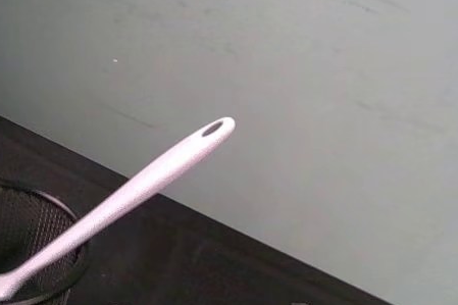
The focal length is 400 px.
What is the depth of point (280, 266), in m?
0.41
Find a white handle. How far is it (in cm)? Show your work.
Location: (190, 150)
Edge pixels: (15, 279), (233, 119)
Apparent size = sqrt((233 - 15)^2 + (279 - 119)^2) = 270 px
Physical size: about 13.0 cm
Distance from the camera = focal length * physical size / apparent size = 400 * 13.0 / 270 = 19.3 cm
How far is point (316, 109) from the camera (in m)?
0.67
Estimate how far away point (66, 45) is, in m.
0.76
